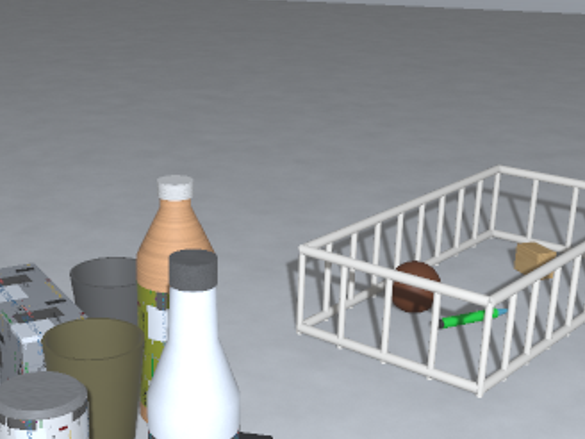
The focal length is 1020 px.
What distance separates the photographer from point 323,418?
2.970 feet

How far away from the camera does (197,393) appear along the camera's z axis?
0.622 meters

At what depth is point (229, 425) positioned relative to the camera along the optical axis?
0.637 meters

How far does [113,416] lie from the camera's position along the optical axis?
2.534 ft

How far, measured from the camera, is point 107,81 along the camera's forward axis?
7.919 ft

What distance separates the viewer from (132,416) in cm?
79.2

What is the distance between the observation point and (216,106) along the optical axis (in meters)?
2.161

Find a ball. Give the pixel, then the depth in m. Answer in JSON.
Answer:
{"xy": [411, 295], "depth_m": 1.109}

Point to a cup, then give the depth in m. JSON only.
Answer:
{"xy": [102, 384], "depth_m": 0.756}

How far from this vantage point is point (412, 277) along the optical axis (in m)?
0.972
